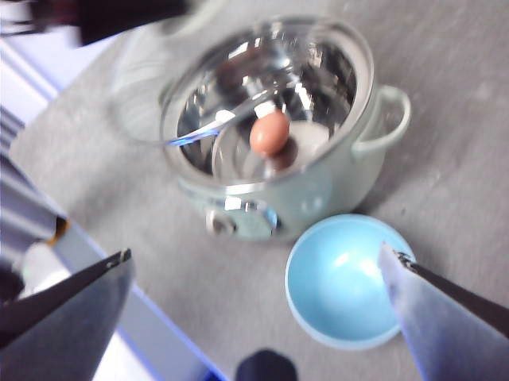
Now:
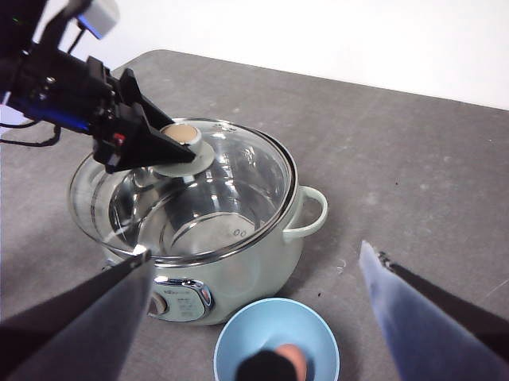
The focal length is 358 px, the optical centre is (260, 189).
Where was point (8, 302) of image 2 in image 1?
[115, 214]
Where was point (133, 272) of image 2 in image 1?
on the gripper
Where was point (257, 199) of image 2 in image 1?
[332, 103]
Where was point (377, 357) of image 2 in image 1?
[468, 281]
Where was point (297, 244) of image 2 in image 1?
[373, 159]
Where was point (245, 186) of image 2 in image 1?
[318, 89]
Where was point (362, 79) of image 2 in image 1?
out of view
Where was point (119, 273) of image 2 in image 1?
on the gripper
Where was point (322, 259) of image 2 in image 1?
[410, 171]
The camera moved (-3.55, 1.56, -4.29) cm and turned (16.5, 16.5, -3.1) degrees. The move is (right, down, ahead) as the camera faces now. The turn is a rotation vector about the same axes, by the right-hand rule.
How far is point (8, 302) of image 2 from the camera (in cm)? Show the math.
In image 1: (115, 214)
Lens distortion: small
Corrected for the turn = (115, 214) rotated by (-16.5, -16.5, 3.1) degrees = (-47, 326)
Disparity in x = -47 - 8 = -55 px
Pixels from centre = -47 - 260 = -307 px
Depth = (focal length × move right - pixels from centre × move ahead) / disparity = (358 × (-3.55) - (-307) × (-4.29)) / (-55) = (-1270.9 - 1317.03) / (-55) = -2587.93 / (-55) = 47.1 cm
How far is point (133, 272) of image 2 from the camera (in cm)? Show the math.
In image 1: it moves with the camera, so can't triangulate
Estimated depth ≈ 10.9 cm
